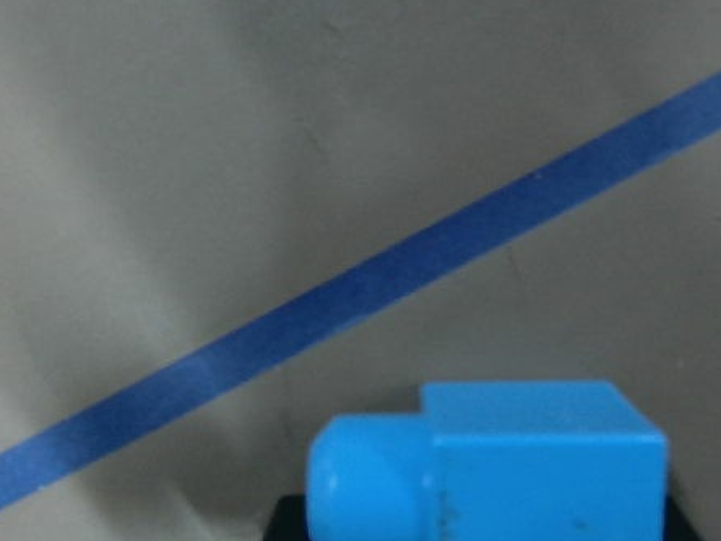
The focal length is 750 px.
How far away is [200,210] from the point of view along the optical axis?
0.145 meters

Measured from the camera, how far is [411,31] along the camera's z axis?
0.456ft

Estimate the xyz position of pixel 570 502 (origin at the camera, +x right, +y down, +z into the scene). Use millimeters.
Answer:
(32, 36, 114)

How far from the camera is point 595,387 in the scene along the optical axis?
141 millimetres

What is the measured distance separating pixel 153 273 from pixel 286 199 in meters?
0.029

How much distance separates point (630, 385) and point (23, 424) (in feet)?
0.390

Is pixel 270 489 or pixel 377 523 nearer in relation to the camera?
pixel 377 523

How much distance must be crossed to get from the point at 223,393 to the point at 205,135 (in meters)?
0.050

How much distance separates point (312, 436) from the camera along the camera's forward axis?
15.0 centimetres

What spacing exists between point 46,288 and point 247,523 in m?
0.060

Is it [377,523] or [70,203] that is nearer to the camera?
[377,523]

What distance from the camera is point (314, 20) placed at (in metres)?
0.139

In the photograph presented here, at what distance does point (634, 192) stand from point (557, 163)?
16 millimetres

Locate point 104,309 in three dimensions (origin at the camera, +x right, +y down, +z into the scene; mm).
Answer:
(-48, 7, 148)

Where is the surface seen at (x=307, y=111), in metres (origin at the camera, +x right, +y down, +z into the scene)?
(-0.010, -0.030, 0.142)

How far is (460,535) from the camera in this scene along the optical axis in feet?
0.377

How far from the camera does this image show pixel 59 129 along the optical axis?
5.65 inches

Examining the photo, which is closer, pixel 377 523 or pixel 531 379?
pixel 377 523

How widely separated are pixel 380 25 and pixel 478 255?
0.154 feet

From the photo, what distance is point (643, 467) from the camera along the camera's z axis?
0.113 metres

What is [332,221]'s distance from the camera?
5.68 inches
